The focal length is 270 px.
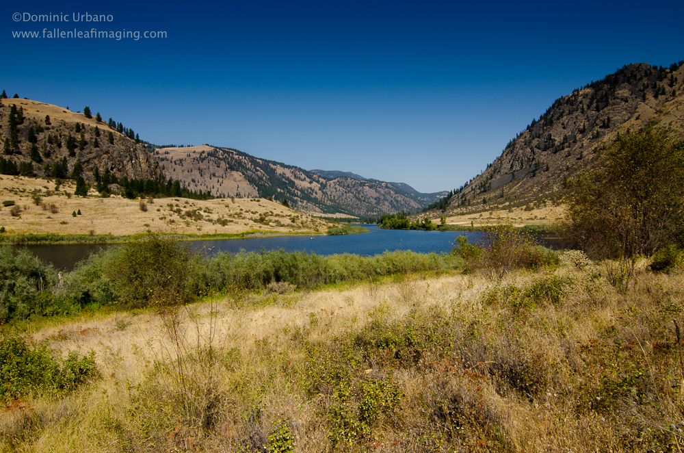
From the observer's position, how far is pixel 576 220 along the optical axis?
1808 cm

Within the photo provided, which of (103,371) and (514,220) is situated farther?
(514,220)

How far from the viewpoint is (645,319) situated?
483cm

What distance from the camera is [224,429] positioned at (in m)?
3.58

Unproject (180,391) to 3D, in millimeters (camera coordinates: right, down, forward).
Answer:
(-2475, 2516, 4109)

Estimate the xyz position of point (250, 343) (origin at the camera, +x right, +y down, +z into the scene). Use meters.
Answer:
(-2.33, 2.95, 6.79)

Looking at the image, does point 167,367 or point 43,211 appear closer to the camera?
point 167,367

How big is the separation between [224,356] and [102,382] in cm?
232

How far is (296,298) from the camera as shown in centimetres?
1495

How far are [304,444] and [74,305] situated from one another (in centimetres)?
2000

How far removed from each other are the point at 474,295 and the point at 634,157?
751cm

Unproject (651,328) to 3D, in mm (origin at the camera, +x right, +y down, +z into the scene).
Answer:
(5392, 1769, 4680)

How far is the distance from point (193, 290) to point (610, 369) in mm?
20841

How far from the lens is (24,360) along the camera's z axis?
552 centimetres

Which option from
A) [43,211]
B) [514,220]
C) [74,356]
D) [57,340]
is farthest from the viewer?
[43,211]

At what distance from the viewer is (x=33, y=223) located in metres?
47.6

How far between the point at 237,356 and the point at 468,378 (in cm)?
449

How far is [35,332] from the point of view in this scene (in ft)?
34.1

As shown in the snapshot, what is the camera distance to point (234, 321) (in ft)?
28.8

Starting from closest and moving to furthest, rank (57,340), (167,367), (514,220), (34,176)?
(167,367), (57,340), (514,220), (34,176)

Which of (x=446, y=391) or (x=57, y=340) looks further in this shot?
(x=57, y=340)

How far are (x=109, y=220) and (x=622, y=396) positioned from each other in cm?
7505

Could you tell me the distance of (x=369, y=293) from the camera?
46.0 feet
